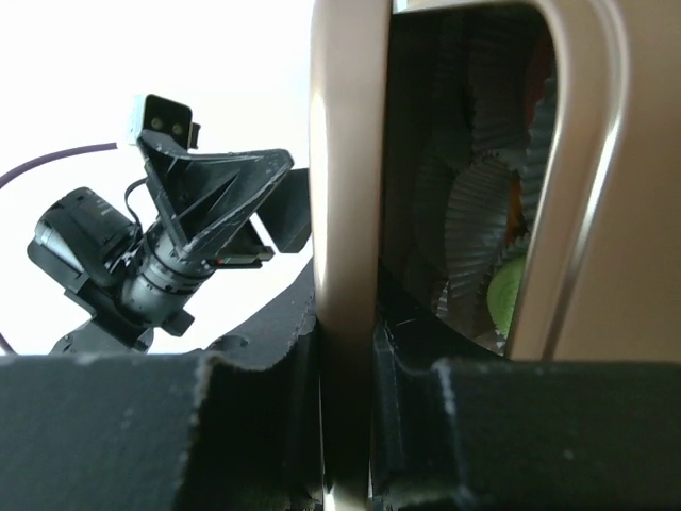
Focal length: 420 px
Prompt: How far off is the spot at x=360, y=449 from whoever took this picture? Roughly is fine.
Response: 4 in

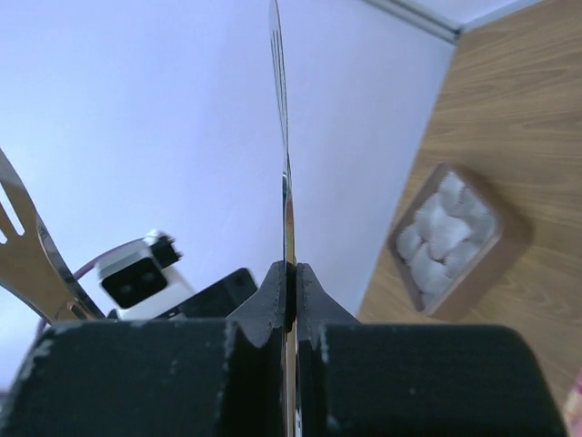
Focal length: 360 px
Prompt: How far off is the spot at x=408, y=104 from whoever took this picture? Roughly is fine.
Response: 31 in

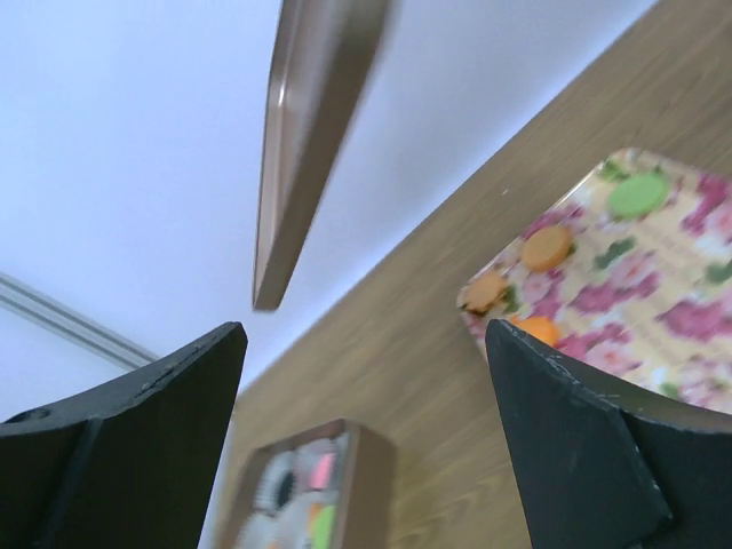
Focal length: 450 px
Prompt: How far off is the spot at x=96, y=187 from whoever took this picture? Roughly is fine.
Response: 24 in

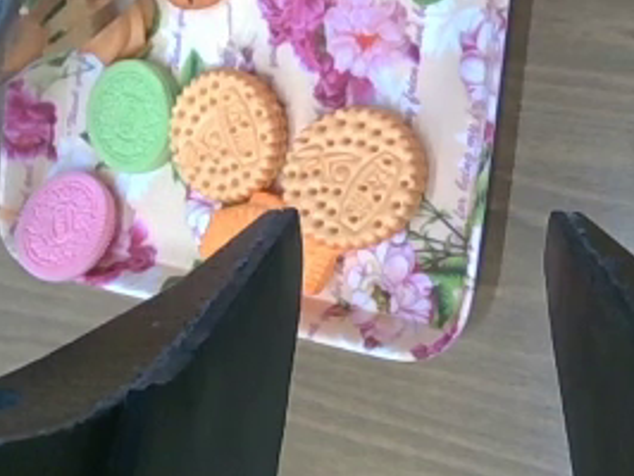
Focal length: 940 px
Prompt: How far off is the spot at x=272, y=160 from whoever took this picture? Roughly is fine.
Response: 13 in

